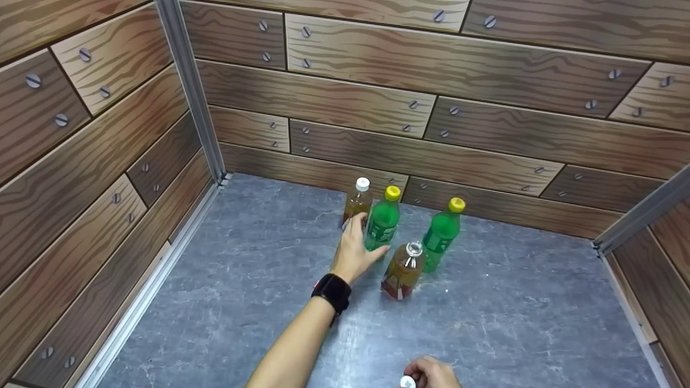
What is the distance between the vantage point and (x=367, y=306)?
0.683m

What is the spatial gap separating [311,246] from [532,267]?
1.939 feet

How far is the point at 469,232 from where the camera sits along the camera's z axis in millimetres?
847

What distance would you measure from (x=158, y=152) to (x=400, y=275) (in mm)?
624

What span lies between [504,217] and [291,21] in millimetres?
787

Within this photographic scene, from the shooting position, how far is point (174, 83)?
0.706 m

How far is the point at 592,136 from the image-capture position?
66.3cm

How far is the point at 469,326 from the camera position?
0.664 m

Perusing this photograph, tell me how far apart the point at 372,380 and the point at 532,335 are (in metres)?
0.383

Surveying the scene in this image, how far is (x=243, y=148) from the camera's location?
875mm

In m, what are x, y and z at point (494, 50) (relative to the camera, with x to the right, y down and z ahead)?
(0.314, -0.269, 0.574)

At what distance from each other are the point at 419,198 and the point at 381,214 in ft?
0.920

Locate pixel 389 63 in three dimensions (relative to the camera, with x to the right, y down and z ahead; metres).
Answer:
(0.121, -0.269, 0.635)

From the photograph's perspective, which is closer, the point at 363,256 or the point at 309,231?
the point at 363,256

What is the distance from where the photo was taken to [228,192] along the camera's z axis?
0.897 m

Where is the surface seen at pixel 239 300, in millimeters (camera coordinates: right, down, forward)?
(-217, 260, 672)

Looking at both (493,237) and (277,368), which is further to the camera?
(493,237)

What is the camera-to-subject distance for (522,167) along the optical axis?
753 millimetres

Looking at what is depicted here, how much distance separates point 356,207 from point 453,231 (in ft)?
0.754

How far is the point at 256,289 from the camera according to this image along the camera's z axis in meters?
0.694

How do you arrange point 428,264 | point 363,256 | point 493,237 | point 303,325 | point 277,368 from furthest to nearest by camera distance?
point 493,237 → point 428,264 → point 363,256 → point 303,325 → point 277,368

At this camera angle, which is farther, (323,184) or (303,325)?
(323,184)

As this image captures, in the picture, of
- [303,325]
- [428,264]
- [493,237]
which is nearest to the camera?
[303,325]
